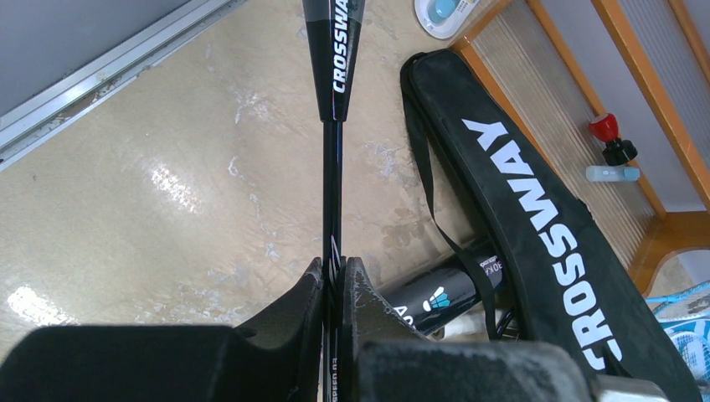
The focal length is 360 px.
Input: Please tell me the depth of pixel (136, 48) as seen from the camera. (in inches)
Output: About 12.6 inches
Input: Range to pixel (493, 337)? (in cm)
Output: About 38.9 centimeters
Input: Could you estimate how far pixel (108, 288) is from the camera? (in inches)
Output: About 11.3 inches
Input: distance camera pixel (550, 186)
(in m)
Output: About 0.426 meters
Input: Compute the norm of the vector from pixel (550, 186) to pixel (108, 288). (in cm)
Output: About 46.0 centimeters
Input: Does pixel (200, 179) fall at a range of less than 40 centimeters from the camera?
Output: Yes
